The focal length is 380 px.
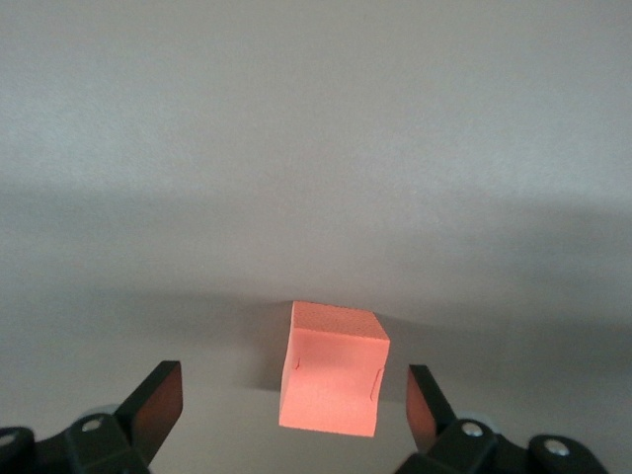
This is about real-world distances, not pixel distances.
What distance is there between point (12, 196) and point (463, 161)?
316 mm

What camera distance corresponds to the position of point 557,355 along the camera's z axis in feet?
0.953

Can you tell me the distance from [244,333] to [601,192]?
0.281m

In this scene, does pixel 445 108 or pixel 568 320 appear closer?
pixel 445 108

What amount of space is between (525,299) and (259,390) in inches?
8.28

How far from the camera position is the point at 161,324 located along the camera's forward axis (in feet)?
0.905

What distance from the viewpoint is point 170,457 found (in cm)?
28.7

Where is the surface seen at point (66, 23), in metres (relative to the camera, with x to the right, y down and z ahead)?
(-0.167, -0.144, 0.251)

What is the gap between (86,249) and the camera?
0.268 meters

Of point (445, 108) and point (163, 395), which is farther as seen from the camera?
point (445, 108)

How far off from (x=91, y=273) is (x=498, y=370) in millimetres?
309

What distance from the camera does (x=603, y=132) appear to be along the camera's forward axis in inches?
10.74

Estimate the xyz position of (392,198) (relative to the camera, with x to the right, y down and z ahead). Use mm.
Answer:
(52, -30, 272)

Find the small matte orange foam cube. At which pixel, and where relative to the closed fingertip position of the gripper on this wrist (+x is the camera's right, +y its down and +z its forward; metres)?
(333,368), offset (0.018, 0.010, 0.051)

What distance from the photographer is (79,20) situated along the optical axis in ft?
0.822

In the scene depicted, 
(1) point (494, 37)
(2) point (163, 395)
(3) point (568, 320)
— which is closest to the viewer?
(2) point (163, 395)

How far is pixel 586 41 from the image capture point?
10.43 inches

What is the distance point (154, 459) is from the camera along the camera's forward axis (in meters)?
0.287
